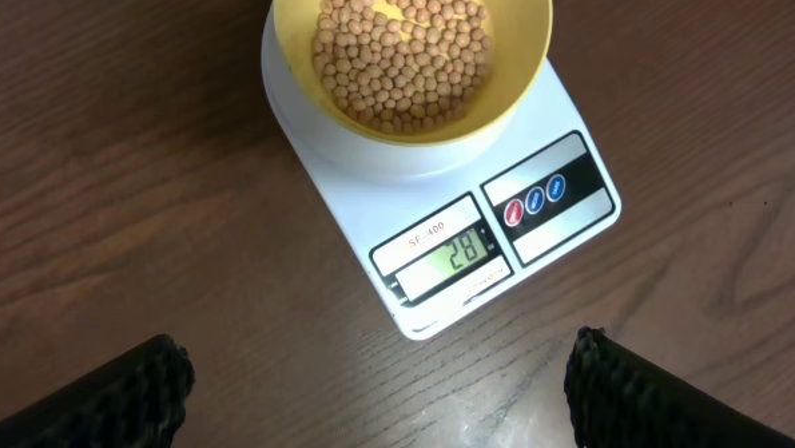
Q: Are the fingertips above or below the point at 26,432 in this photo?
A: above
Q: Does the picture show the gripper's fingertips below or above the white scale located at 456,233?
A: below
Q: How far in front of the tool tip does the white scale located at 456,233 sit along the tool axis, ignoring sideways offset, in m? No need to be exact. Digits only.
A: 0.14
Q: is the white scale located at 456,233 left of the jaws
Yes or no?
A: no
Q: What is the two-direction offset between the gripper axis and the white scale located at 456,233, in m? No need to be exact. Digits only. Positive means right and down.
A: [0.04, 0.05]
